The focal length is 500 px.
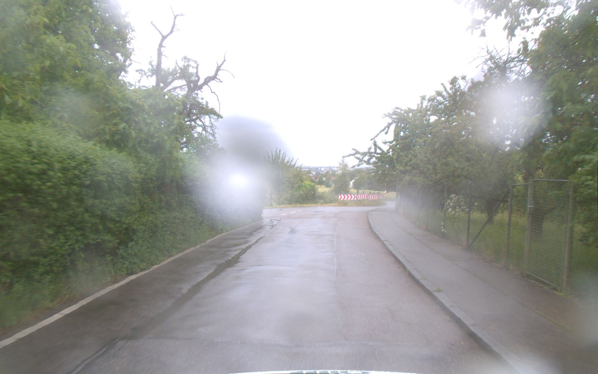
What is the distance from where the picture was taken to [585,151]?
22.3 feet

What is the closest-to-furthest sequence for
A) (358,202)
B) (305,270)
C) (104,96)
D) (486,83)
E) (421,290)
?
1. (421,290)
2. (104,96)
3. (305,270)
4. (486,83)
5. (358,202)

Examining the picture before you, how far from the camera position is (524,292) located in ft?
22.7

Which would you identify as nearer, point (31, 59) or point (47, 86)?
point (31, 59)

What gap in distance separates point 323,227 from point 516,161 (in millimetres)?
11227

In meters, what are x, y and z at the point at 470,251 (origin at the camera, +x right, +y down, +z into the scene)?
(3.76, 1.45, 11.36)

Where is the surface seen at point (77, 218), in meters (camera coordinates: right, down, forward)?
(-2.95, 0.43, 6.55)

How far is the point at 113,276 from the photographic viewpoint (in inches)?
296

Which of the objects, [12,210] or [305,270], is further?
[305,270]

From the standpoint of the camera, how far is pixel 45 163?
550 cm

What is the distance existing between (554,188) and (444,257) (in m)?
3.19

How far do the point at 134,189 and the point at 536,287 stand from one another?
6.27 meters

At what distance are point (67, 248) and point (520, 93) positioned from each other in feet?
29.9

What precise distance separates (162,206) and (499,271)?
6.28 m

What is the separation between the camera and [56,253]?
6.18 meters

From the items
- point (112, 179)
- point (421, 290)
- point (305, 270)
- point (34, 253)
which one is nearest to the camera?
point (34, 253)

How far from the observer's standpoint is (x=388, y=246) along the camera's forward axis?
41.7 feet

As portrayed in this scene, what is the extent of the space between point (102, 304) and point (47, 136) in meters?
2.41

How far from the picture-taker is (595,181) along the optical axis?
6.07 m

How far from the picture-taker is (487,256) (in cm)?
1035

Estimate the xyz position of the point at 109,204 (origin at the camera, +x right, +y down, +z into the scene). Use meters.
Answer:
(-2.80, 0.29, 7.22)

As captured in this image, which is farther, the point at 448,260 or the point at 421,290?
the point at 448,260

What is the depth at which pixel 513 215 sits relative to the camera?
360 inches
